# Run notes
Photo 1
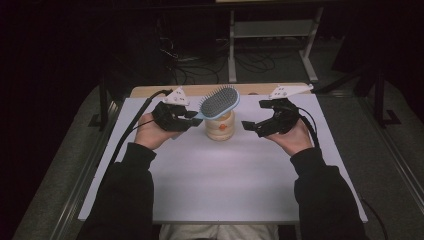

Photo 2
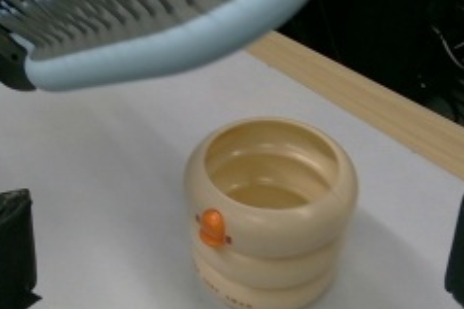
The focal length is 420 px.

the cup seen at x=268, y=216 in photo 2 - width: 93 mm
